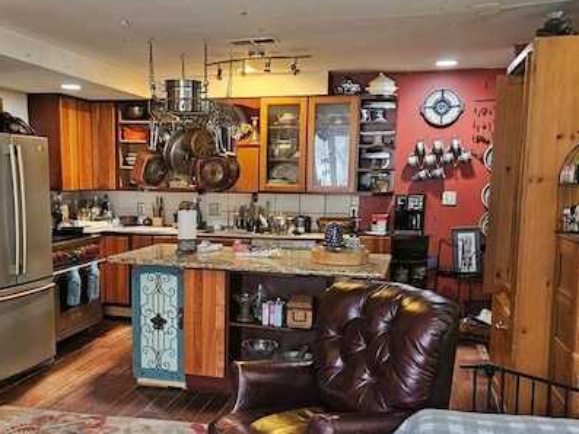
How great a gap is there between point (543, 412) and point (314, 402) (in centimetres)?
124

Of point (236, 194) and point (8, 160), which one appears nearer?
point (8, 160)

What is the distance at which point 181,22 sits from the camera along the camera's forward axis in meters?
3.92

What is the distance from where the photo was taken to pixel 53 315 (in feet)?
15.4

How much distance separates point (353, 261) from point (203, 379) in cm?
132

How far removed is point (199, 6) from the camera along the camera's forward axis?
354cm

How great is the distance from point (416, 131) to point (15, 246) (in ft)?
13.0

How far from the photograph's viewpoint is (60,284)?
5047 millimetres

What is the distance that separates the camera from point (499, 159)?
3881mm

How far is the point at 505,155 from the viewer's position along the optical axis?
151 inches

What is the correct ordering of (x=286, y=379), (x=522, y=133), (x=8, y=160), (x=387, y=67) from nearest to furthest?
1. (x=286, y=379)
2. (x=522, y=133)
3. (x=8, y=160)
4. (x=387, y=67)

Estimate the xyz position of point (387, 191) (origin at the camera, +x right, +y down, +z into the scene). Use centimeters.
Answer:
(96, -25, 631)

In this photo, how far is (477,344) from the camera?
5.59 meters

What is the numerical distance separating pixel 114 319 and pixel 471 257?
11.8ft

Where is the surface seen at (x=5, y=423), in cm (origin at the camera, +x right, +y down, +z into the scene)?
(-171, 124, 349)

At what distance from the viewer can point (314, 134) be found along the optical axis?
20.5 feet

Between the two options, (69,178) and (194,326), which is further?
(69,178)

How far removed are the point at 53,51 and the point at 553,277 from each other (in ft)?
12.1

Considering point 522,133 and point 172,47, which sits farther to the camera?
point 172,47

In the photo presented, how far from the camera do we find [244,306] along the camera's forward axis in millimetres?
4207

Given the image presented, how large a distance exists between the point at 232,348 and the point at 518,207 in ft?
6.70

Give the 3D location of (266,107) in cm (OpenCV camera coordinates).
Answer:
(-25, -111, 635)

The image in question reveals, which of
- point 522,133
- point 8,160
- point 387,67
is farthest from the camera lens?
point 387,67
